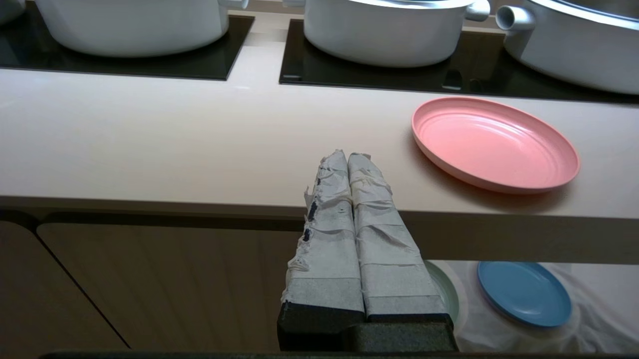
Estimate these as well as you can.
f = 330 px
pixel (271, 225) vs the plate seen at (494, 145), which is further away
the plate seen at (494, 145)
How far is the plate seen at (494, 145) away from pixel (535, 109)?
177 mm
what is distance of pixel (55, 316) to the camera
480 mm
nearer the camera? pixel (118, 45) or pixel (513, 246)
pixel (513, 246)
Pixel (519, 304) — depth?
712 mm
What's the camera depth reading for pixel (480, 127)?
457 mm
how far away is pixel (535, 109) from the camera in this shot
532 mm
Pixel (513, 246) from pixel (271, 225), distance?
283 mm
